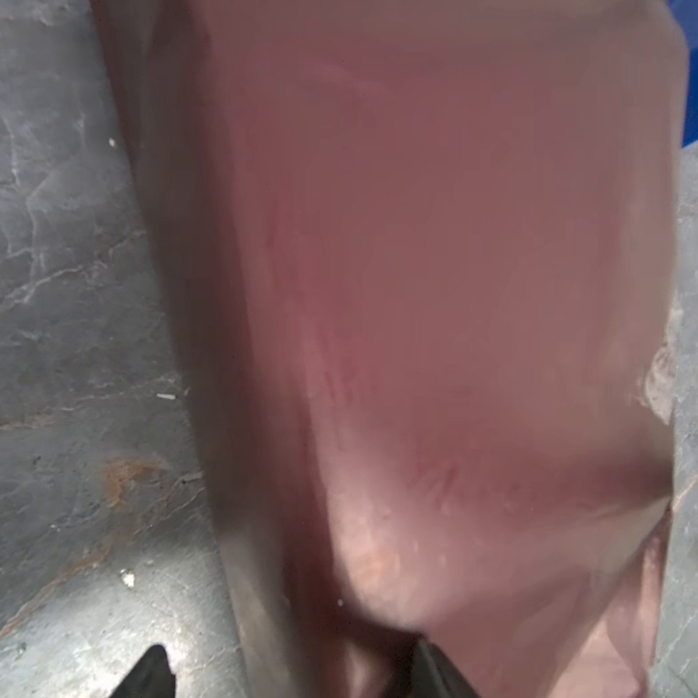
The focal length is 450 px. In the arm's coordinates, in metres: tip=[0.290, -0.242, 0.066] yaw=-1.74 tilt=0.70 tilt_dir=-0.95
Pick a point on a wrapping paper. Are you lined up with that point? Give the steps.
Wrapping paper: at (407, 168)
Spot straight below the gripper: (294, 661)
Error right in the image ~ 0.011 m
Error up in the image ~ 0.091 m
Image right, in the arm's axes = (cos(yaw), sin(yaw)) = (cos(-1.74), sin(-1.74)) = (-0.168, -0.986)
Image up, in the arm's axes = (-sin(yaw), cos(yaw)) = (0.986, -0.168)
Move = error right * image right + error up * image up = 0.011 * (-0.168, -0.986) + 0.091 * (0.986, -0.168) = (0.088, -0.026) m
Target = tip + move = (0.290, -0.242) + (0.088, -0.026) = (0.378, -0.268) m
Length of the move = sqrt(0.088**2 + (-0.026)**2) = 0.092 m
Lined up (within 0.02 m)? 0.092 >= 0.02, so no
